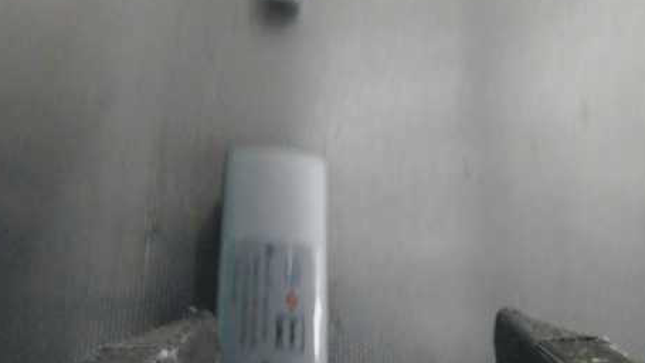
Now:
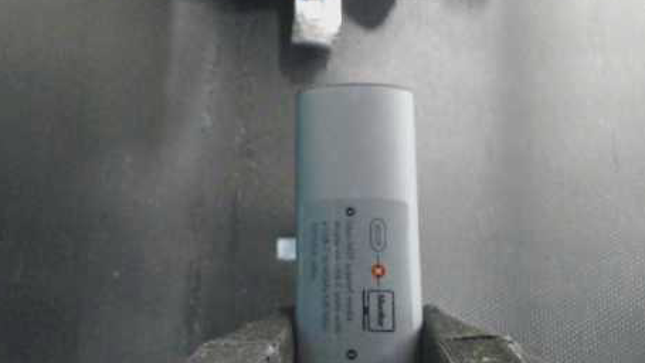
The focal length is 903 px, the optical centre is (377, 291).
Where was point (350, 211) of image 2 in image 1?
moved
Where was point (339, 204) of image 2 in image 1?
moved
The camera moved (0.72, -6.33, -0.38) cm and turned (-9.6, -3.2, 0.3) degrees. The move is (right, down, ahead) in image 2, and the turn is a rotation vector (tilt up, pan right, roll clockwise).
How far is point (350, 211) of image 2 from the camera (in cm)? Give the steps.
In image 1: it moved, so can't triangulate
Depth ~ 14.8 cm
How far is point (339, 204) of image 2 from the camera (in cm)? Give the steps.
In image 1: it moved, so can't triangulate
Depth ~ 14.8 cm
